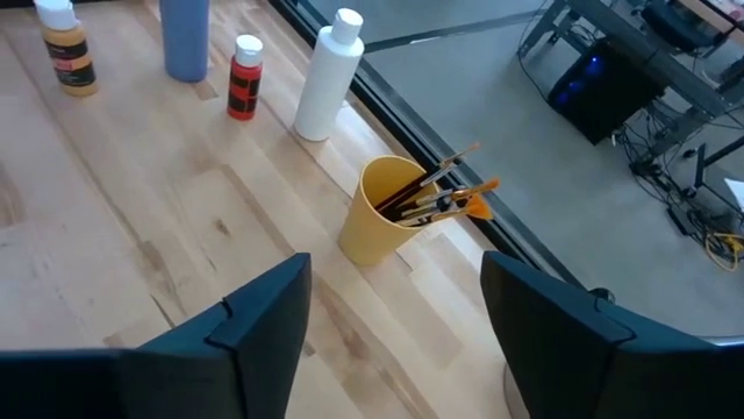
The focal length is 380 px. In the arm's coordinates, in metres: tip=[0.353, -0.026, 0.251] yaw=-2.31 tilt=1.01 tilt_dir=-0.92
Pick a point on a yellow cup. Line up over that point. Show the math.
Yellow cup: at (373, 236)
Going straight down, the gripper lands at: (292, 403)
Gap right in the image ~ 0.052 m
Gap up in the image ~ 0.135 m
Image right, in the arm's axes = (cos(yaw), sin(yaw)) = (cos(-2.31), sin(-2.31)) = (-0.674, -0.739)
Image up, in the arm's axes = (-sin(yaw), cos(yaw)) = (0.739, -0.674)
Move = gap right * image right + gap up * image up = 0.052 * (-0.674, -0.739) + 0.135 * (0.739, -0.674) = (0.065, -0.129) m
Target = tip + move = (0.353, -0.026) + (0.065, -0.129) = (0.418, -0.155) m
Distance to move = sqrt(0.065**2 + (-0.129)**2) = 0.144 m
Lined up to begin with (within 0.02 m)? 0.144 >= 0.02, so no
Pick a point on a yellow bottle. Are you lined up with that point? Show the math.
Yellow bottle: at (63, 33)
Going straight down, the gripper lands at: (292, 403)
Gap right in the image ~ -0.260 m
Gap up in the image ~ 0.282 m
Image right, in the arm's axes = (cos(yaw), sin(yaw)) = (cos(-2.31), sin(-2.31)) = (-0.674, -0.739)
Image up, in the arm's axes = (-sin(yaw), cos(yaw)) = (0.739, -0.674)
Move = gap right * image right + gap up * image up = -0.260 * (-0.674, -0.739) + 0.282 * (0.739, -0.674) = (0.384, 0.002) m
Target = tip + move = (0.353, -0.026) + (0.384, 0.002) = (0.737, -0.024) m
Distance to move = sqrt(0.384**2 + 0.002**2) = 0.384 m
Lined up (within 0.02 m)? 0.384 >= 0.02, so no
